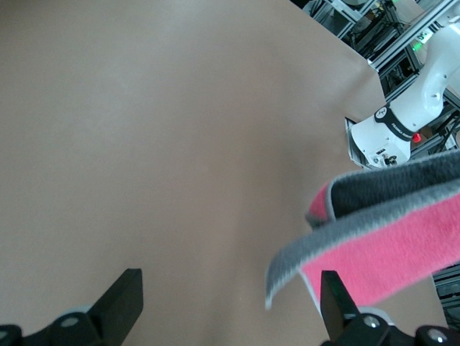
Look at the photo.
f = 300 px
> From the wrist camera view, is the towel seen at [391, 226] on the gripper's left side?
nope
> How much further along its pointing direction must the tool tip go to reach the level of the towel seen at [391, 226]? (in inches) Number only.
2.2
